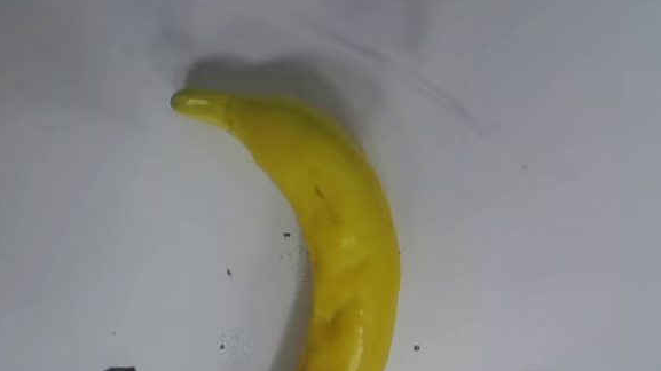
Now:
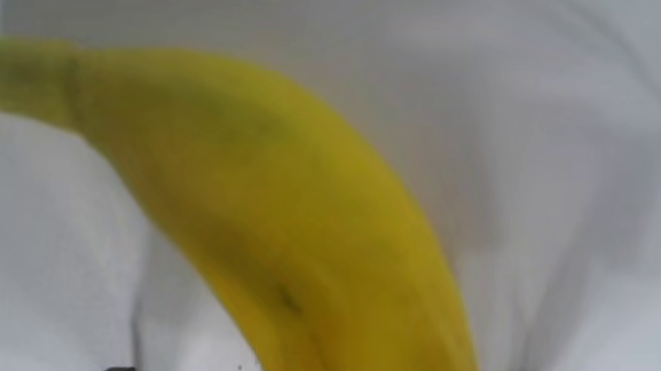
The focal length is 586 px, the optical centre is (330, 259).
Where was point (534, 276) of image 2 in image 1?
[436, 208]
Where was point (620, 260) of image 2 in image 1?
[480, 203]
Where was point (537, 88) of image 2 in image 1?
[438, 109]
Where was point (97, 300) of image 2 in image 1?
[202, 205]
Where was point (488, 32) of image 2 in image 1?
[414, 80]
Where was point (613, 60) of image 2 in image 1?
[475, 98]
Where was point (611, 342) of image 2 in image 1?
[476, 249]
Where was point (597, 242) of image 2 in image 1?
[468, 192]
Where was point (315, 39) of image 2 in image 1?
[330, 76]
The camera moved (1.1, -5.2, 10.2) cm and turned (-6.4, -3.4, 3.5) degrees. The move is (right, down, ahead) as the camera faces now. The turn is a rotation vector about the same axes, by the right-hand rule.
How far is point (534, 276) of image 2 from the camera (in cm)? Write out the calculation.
Same point in image 1: (436, 208)
Lens distortion: small
Without the rotation = (436, 208) rotated by (6.4, 3.4, -3.5) degrees = (469, 132)
Shift in y = 132 − 276 = -144 px
Pixels from centre = 132 − 259 = -127 px
Depth = (focal length × move down − pixels from centre × move ahead) / shift = (586 × (-5.2) − (-127) × 10.2) / (-144) = (-3047.2 − (-1295.4)) / (-144) = -1751.8 / (-144) = 12.2 cm
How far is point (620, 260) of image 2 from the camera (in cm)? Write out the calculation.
Same point in image 1: (480, 203)
Lens distortion: small
Without the rotation = (480, 203) rotated by (6.4, 3.4, -3.5) degrees = (515, 124)
Shift in y = 124 − 260 = -136 px
Pixels from centre = 124 − 259 = -135 px
Depth = (focal length × move down − pixels from centre × move ahead) / shift = (586 × (-5.2) − (-135) × 10.2) / (-136) = (-3047.2 − (-1377)) / (-136) = -1670.2 / (-136) = 12.3 cm
